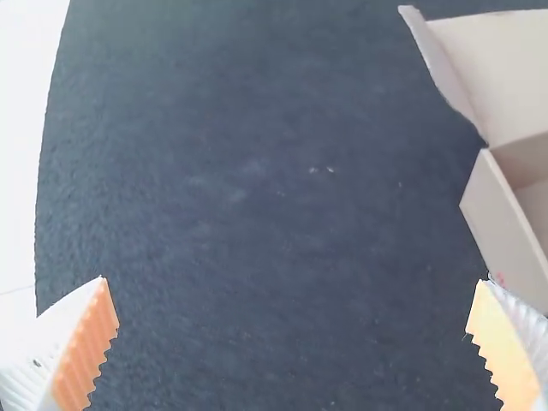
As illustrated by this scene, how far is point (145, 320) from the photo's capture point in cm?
36.4

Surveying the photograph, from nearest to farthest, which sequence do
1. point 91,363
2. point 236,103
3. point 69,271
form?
point 91,363, point 69,271, point 236,103

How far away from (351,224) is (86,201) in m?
0.255

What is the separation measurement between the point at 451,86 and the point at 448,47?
0.072m

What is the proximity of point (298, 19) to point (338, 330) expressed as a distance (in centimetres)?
36.3

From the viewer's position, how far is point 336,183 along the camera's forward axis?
0.407m

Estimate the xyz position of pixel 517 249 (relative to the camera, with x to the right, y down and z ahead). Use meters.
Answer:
(0.154, 0.025, 0.295)

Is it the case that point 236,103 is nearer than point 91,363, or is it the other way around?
point 91,363

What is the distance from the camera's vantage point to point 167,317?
1.195 ft

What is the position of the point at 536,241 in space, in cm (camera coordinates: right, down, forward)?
(15.7, 1.8, 27.1)

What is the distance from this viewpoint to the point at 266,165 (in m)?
0.423

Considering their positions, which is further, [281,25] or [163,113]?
[281,25]

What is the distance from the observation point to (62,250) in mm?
402

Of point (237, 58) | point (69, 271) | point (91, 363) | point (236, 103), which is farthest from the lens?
point (237, 58)

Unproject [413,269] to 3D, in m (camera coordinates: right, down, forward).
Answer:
(0.094, 0.044, 0.365)

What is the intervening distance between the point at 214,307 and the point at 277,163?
0.465 ft

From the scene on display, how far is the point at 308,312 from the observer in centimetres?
35.7

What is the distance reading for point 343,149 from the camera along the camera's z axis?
16.68 inches

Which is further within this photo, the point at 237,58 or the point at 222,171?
the point at 237,58

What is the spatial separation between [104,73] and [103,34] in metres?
0.089

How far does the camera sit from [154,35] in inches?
21.03

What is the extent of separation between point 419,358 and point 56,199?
376mm

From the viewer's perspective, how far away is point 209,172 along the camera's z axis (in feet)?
1.395
